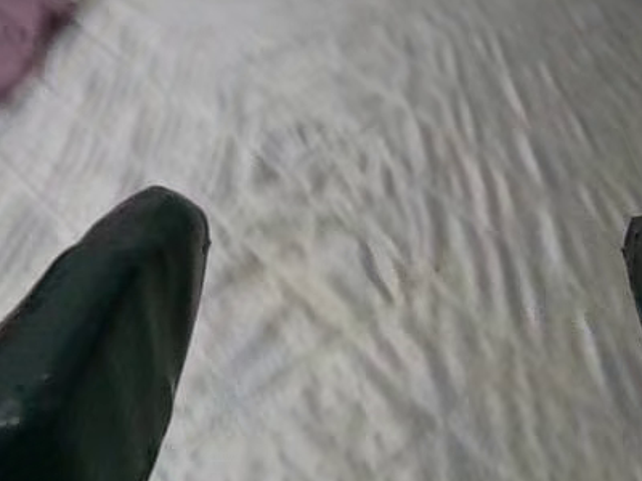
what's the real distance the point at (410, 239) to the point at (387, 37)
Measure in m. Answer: The distance is about 0.394 meters.
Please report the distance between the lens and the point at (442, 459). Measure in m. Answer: Roughly 0.451 meters.
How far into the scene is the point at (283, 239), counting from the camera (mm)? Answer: The point at (283, 239) sits about 592 millimeters away.
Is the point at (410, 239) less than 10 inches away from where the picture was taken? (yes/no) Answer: no
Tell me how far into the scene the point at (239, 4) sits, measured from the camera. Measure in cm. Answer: 92.1 centimeters, roughly.
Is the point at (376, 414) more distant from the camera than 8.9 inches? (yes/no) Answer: yes
